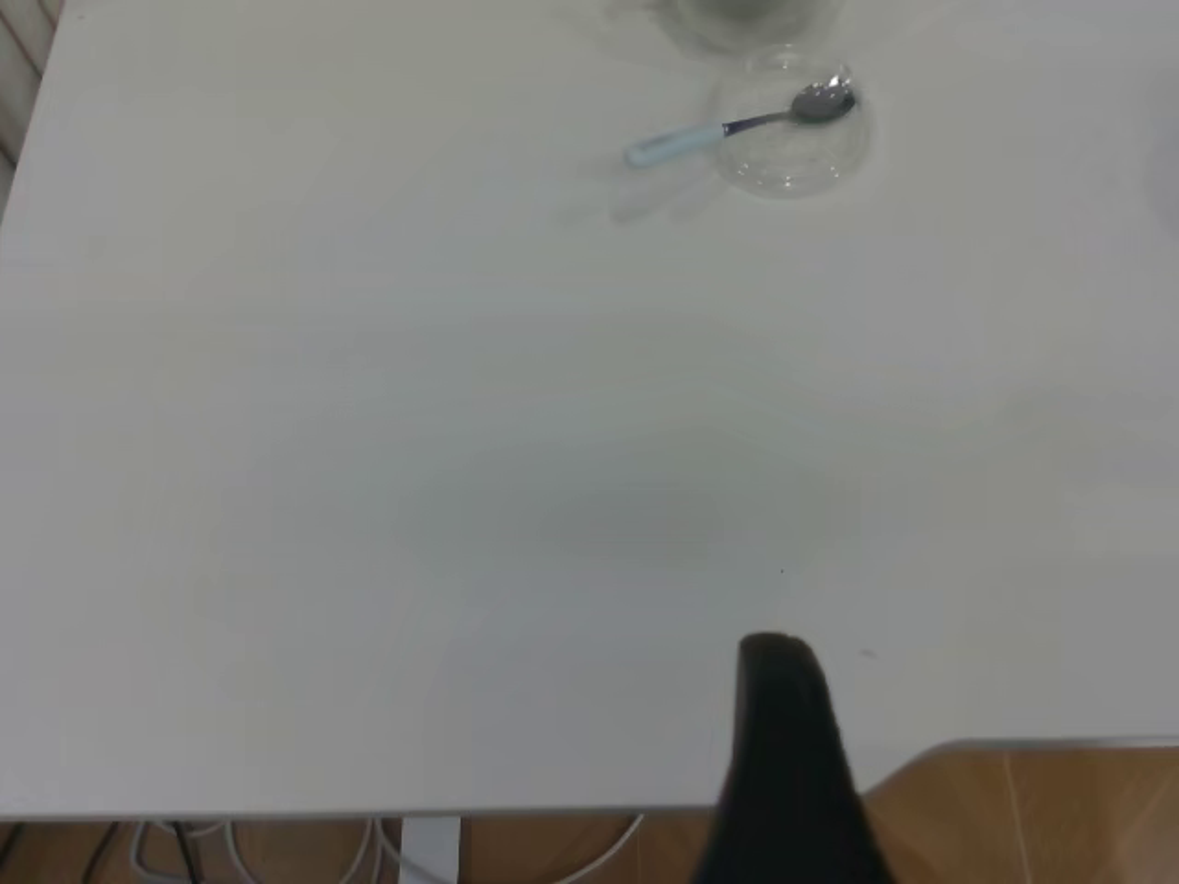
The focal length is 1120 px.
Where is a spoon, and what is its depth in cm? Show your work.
Location: (820, 102)
Edges: (632, 166), (854, 92)
Apparent size = √((854 − 632)² + (166 − 92)²) = 234 px
True size ≈ 12.5 cm
Distance from the camera = focal length × true size / apparent size = 1120 × 12.5 / 234 = 59.8 cm
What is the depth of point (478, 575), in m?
0.48
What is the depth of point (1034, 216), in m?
0.56
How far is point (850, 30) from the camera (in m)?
0.62
